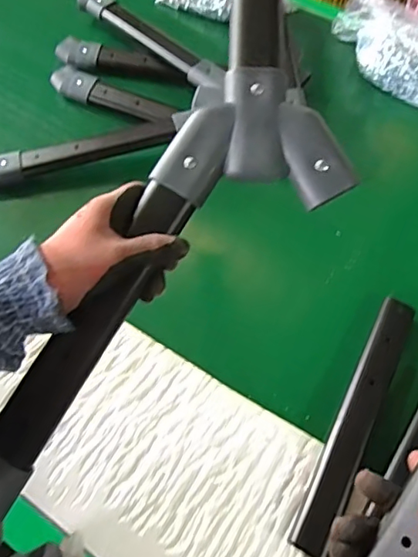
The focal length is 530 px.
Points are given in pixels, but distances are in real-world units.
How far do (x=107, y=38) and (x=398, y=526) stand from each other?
95.3 cm

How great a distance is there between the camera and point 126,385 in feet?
2.278

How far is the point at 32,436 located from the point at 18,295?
0.121 meters

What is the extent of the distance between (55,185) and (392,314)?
533 millimetres

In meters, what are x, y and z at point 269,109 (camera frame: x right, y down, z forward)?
(0.052, -0.149, 0.446)

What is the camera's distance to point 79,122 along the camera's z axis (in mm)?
907

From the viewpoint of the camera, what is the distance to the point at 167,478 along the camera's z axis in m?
0.650

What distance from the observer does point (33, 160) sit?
0.813 meters

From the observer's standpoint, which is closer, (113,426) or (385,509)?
(385,509)

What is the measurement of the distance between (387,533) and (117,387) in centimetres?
38.8

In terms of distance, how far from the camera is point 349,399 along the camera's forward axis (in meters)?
0.684

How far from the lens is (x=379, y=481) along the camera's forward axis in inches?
15.75

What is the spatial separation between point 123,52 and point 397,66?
0.500 meters

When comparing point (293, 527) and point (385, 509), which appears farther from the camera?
point (293, 527)

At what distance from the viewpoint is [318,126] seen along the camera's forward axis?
44.7cm

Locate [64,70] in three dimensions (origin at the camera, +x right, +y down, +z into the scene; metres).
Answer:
(-0.261, -0.379, 0.912)

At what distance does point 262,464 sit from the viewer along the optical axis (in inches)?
26.06

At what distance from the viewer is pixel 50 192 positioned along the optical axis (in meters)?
0.823

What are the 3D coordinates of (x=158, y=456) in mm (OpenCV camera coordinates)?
(-60, 201, 659)

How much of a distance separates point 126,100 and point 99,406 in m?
0.504
